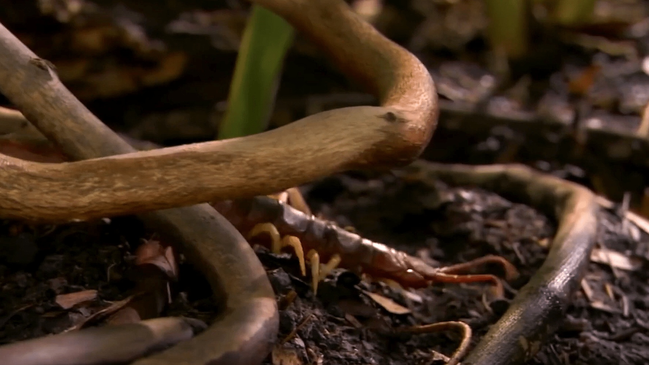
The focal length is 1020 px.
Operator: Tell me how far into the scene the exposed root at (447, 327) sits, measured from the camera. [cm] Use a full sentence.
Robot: In camera coordinates, the exposed root at (447, 327) has a depth of 37.6 cm.
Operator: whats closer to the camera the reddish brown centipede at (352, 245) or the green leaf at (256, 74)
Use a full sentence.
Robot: Checking the reddish brown centipede at (352, 245) against the green leaf at (256, 74), the one with less depth is the reddish brown centipede.
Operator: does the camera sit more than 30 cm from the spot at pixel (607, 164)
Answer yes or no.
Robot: Yes
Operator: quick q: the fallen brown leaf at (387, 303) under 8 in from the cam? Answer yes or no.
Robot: No
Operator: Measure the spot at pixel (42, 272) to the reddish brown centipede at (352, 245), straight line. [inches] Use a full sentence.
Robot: As the crow flies, the spot at pixel (42, 272) to the reddish brown centipede at (352, 245) is 4.3 in.
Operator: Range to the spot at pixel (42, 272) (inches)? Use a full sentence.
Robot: The spot at pixel (42, 272) has a depth from the camera of 14.0 in.
